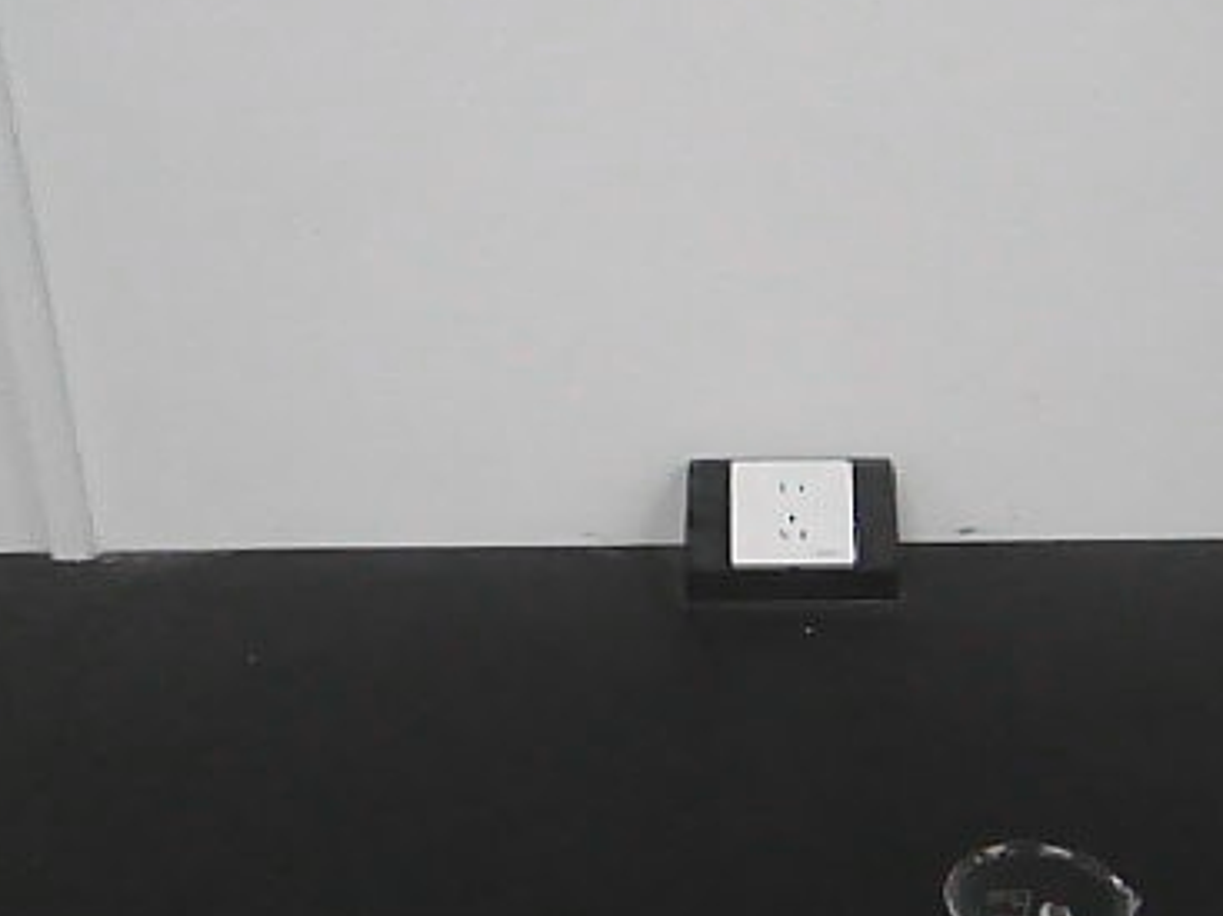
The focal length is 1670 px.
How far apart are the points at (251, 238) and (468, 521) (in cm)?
24.0
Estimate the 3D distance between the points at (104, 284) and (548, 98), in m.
0.331
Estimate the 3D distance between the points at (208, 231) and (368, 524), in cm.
22.5
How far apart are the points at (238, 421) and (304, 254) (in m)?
0.133
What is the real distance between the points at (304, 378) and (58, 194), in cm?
19.6
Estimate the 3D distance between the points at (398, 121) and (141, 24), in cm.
16.9
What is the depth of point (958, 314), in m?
1.128
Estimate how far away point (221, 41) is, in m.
1.045
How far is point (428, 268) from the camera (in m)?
1.103
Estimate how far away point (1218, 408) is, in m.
1.161
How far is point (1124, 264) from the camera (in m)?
1.116
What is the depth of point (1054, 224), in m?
1.104
